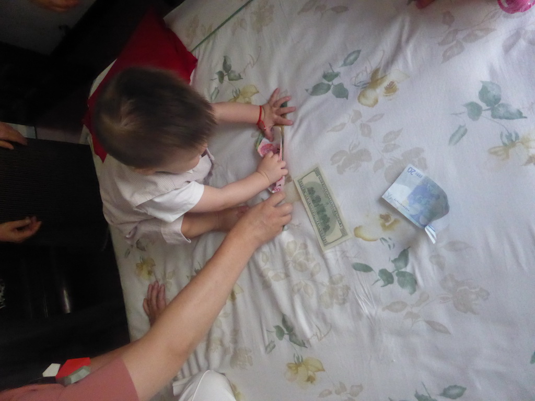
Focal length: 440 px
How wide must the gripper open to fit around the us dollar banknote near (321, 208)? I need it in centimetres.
5.8 centimetres
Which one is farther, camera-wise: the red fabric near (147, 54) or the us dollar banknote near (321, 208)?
the red fabric
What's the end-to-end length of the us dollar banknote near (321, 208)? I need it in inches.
5.6 inches
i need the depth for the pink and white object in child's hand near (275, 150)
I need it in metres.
0.893 metres
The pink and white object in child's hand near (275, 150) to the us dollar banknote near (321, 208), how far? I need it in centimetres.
16.5 centimetres
